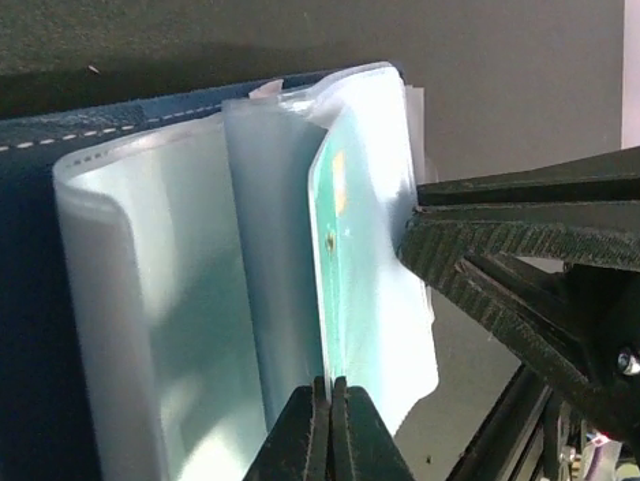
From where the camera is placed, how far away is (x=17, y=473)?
3.08 inches

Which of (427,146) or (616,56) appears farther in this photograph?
(616,56)

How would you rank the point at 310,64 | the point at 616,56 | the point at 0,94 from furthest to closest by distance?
the point at 616,56, the point at 310,64, the point at 0,94

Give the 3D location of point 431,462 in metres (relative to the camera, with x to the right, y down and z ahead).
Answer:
(0.043, 0.085, 0.206)

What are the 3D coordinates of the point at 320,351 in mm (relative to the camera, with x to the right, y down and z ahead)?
(0, 21, 104)

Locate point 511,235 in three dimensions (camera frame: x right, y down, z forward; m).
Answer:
(0.046, -0.001, 0.127)

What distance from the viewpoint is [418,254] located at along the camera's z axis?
13.9 centimetres

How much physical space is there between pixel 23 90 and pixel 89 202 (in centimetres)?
2.0

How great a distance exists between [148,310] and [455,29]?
16.3cm

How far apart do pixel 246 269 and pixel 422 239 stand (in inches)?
2.10

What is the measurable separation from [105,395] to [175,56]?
5.9 centimetres

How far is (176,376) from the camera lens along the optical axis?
8.9 centimetres

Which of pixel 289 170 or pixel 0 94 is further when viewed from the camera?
pixel 289 170

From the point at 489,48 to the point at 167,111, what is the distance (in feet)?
0.59

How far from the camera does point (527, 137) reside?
280mm

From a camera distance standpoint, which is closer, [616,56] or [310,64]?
[310,64]

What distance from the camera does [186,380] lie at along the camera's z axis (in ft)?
0.30

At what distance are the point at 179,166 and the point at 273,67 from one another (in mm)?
44

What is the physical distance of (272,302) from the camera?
0.337 feet

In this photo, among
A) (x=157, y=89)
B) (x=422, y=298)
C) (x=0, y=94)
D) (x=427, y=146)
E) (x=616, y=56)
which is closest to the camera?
(x=0, y=94)

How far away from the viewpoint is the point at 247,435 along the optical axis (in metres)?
0.11

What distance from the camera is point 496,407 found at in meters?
0.28

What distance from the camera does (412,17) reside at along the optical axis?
0.17m
